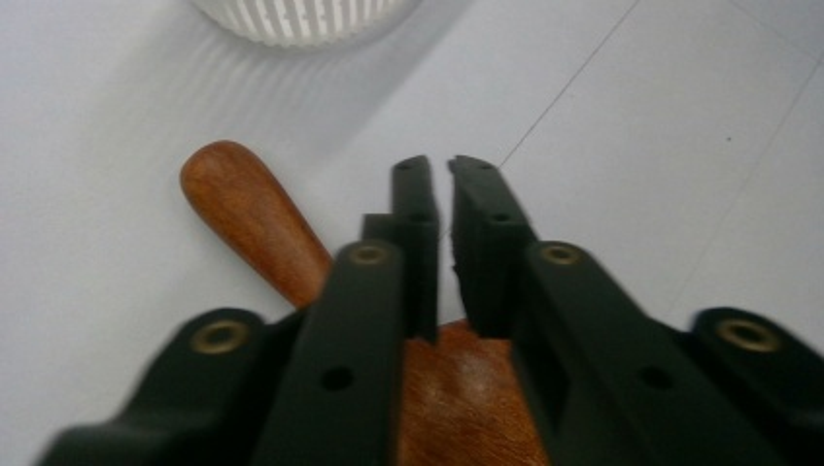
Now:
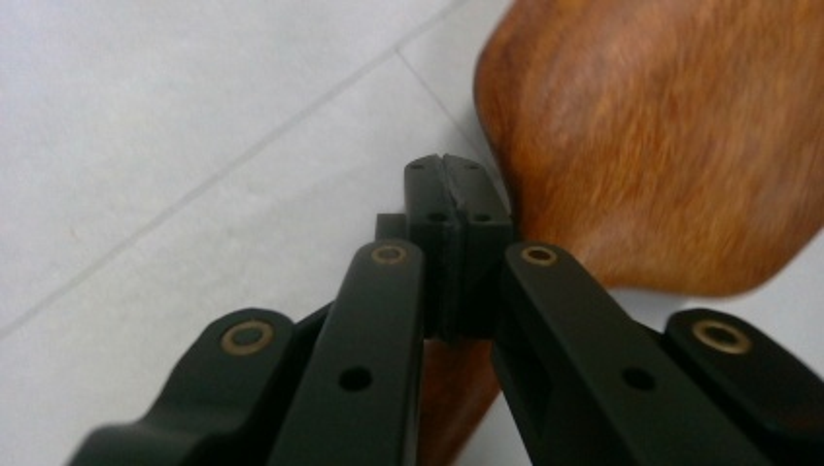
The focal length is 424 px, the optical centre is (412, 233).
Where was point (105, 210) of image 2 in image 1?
out of view
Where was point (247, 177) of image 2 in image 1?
out of view
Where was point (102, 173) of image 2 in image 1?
out of view
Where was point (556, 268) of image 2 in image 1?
on the gripper
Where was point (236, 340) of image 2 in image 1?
on the gripper
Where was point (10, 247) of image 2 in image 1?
out of view
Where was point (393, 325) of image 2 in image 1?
on the gripper
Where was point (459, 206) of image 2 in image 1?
on the gripper
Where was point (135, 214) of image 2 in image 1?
out of view
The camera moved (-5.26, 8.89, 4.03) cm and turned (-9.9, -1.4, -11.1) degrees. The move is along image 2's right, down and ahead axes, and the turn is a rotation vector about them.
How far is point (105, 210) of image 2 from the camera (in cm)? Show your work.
Match in image 1: out of view, so can't triangulate
Depth by eye ≈ 10.6 cm
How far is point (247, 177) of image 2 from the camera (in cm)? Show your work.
Match in image 1: out of view, so can't triangulate
Depth by eye ≈ 11.0 cm
